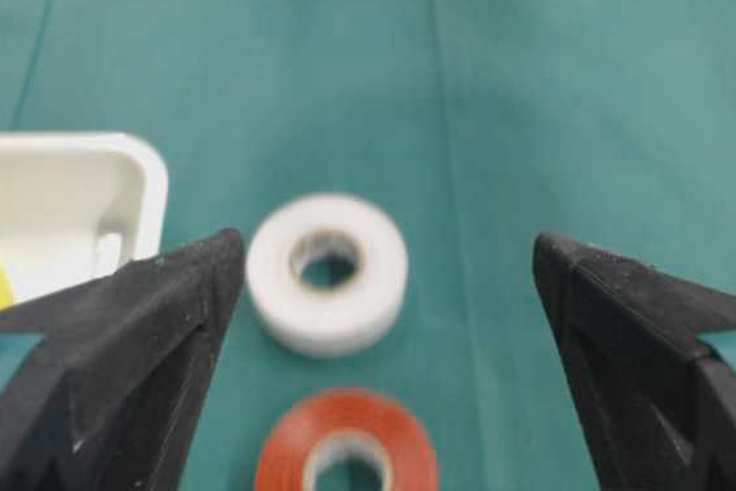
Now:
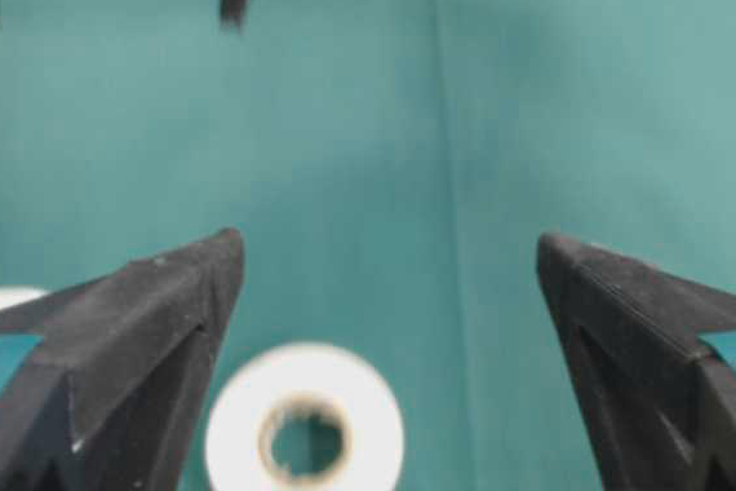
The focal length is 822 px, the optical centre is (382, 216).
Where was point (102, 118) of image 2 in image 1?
[164, 47]
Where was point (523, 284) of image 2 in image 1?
[507, 163]
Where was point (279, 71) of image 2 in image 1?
[307, 20]
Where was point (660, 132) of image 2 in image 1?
[615, 65]
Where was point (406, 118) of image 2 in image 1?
[409, 52]
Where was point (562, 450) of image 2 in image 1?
hidden
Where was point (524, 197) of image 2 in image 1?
[506, 104]
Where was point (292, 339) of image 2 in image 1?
[316, 196]
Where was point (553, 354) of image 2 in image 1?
[533, 210]
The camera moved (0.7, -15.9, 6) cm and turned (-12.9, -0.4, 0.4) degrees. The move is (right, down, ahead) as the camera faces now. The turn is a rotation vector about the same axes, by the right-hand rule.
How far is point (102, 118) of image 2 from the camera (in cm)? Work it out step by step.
In image 1: (164, 47)
Lens distortion: small
With the camera's turn undone = (164, 47) rotated by (12.9, 0.4, -0.4) degrees = (152, -157)
Parallax in y = -157 - 118 = -275 px
Pixels from centre = -157 - 216 = -373 px
Depth = (focal length · move down - pixels from centre · move ahead) / parallax = (822 · (-15.9) - (-373) · 6) / (-275) = (-13069.8 - (-2238)) / (-275) = -10831.8 / (-275) = 39.4 cm
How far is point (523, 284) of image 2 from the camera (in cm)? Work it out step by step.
In image 1: (507, 163)
Lens distortion: small
With the camera's turn undone = (507, 163) rotated by (12.9, 0.4, -0.4) degrees = (517, -30)
Parallax in y = -30 - 284 = -314 px
Pixels from centre = -30 - 216 = -246 px
Depth = (focal length · move down - pixels from centre · move ahead) / parallax = (822 · (-15.9) - (-246) · 6) / (-314) = (-13069.8 - (-1476)) / (-314) = -11593.8 / (-314) = 36.9 cm
